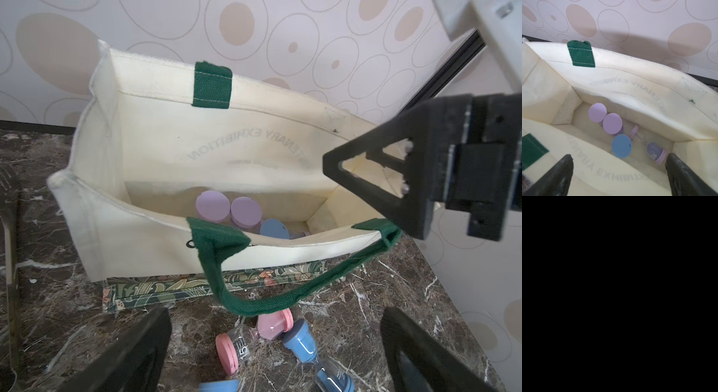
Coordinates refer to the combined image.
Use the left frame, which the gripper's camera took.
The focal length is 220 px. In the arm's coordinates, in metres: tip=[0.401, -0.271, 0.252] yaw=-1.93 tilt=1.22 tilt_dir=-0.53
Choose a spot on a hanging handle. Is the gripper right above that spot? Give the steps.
Hanging handle: pixel (269, 305)
Where the gripper would land: (188, 369)
Offset right in the image ~ 0.064 m
Offset up in the image ~ 0.052 m
Image right, in the arm's axes = (cos(yaw), sin(yaw)) = (cos(-1.93), sin(-1.93)) = (-0.352, -0.936)
Image up, in the arm's axes = (-sin(yaw), cos(yaw)) = (0.936, -0.352)
Move = offset right * image right + offset up * image up = 0.064 * (-0.352, -0.936) + 0.052 * (0.936, -0.352) = (0.026, -0.078) m
Target = tip + move = (0.401, -0.271) + (0.026, -0.078) = (0.427, -0.349) m
Length of the move = sqrt(0.026**2 + (-0.078)**2) = 0.082 m
Lined up (within 0.02 m)? 0.082 >= 0.02, so no
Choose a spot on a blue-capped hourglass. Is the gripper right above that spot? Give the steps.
Blue-capped hourglass: pixel (274, 227)
Where the gripper would land: (188, 369)
Offset right in the image ~ 0.064 m
Offset up in the image ~ 0.144 m
Image right, in the arm's axes = (cos(yaw), sin(yaw)) = (cos(-1.93), sin(-1.93)) = (-0.352, -0.936)
Image up, in the arm's axes = (-sin(yaw), cos(yaw)) = (0.936, -0.352)
Move = offset right * image right + offset up * image up = 0.064 * (-0.352, -0.936) + 0.144 * (0.936, -0.352) = (0.112, -0.111) m
Target = tip + move = (0.401, -0.271) + (0.112, -0.111) = (0.513, -0.382) m
Length of the move = sqrt(0.112**2 + (-0.111)**2) = 0.158 m
Lined up (within 0.02 m)? 0.158 >= 0.02, so no
